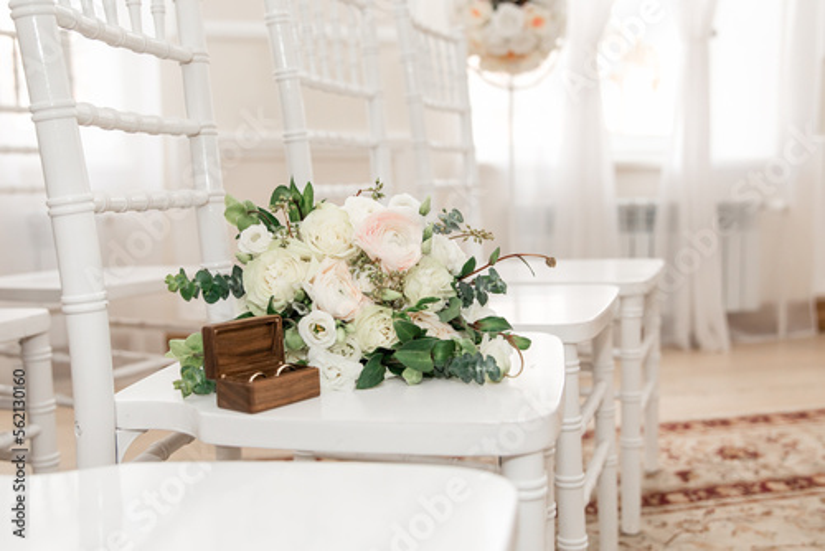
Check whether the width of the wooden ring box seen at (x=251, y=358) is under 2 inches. no
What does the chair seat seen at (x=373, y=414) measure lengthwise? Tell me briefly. About 14.6 inches.
